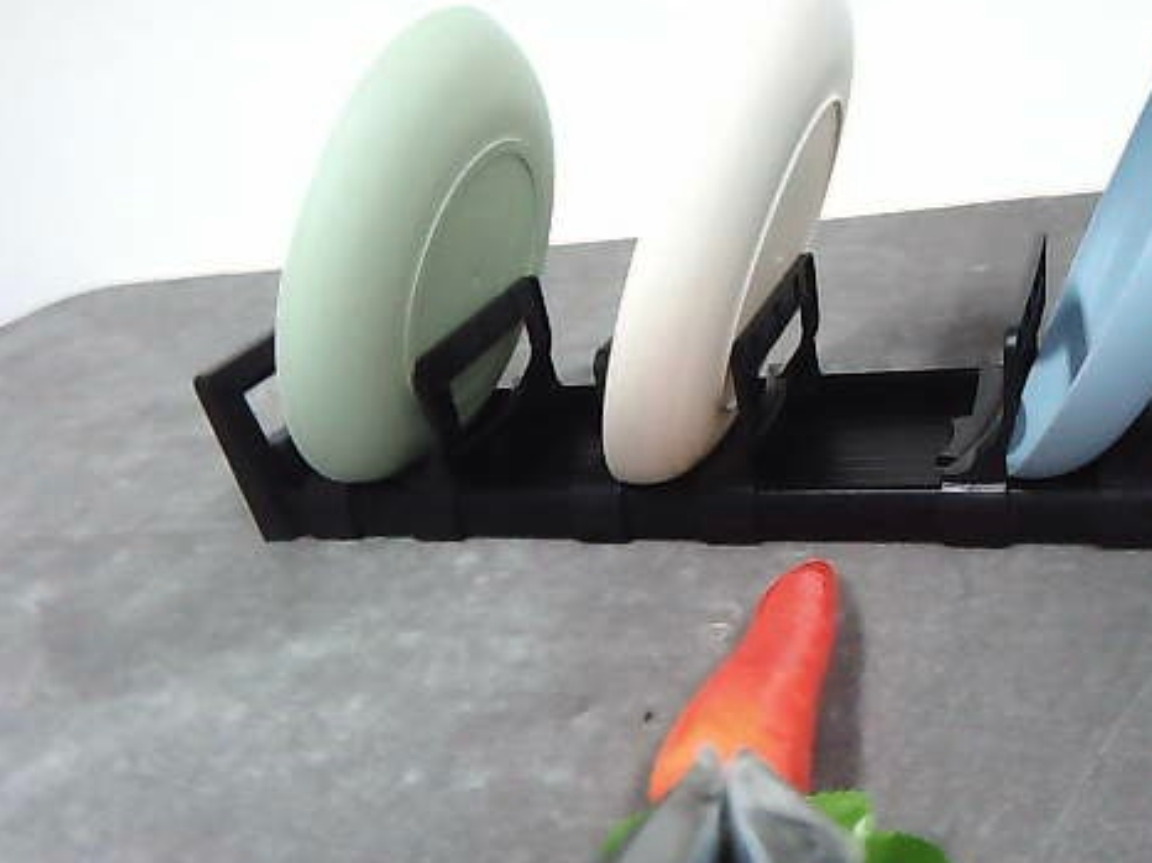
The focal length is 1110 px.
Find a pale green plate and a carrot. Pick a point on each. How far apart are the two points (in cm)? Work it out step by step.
Pale green plate: at (428, 201), depth ≈ 39.8 cm
Carrot: at (760, 703), depth ≈ 29.2 cm
Offset in the image plane ≈ 20.2 cm
Depth offset = 39.8 − 29.2 = 10.6 cm
Straight-line distance = √(offset in the image plane² + depth offset²) = √(20.2² + 10.6²) = 22.8 cm
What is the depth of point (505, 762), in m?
0.34
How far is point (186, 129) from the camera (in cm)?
87.0
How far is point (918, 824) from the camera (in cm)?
29.2
